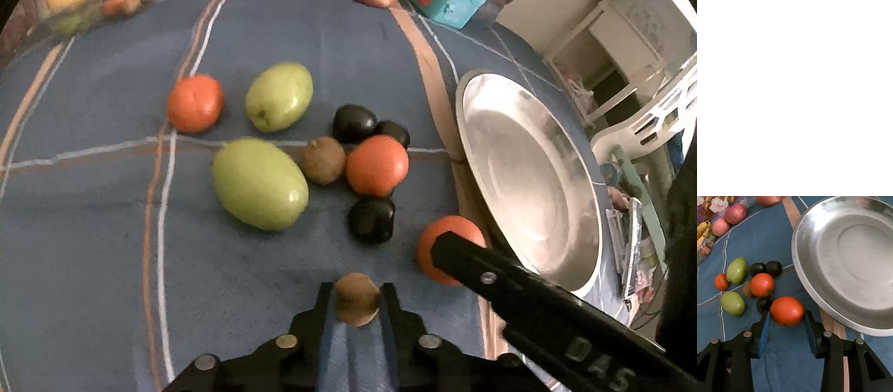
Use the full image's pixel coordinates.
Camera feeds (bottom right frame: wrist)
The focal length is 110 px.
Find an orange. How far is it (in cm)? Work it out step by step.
Pixel: (787, 310)
Edges: (784, 325), (789, 296)
Span in the image = √((789 − 784)² + (325 − 296)²) = 29 px
Actual span ≈ 3.3 cm
Depth = focal length × actual span ÷ span in the image = 110 × 3.3 ÷ 29 = 12.5 cm
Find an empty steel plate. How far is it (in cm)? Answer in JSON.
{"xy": [860, 262], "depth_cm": 12.8}
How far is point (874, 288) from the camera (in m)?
0.110
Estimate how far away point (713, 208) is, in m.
0.274
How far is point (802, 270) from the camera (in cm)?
12.5
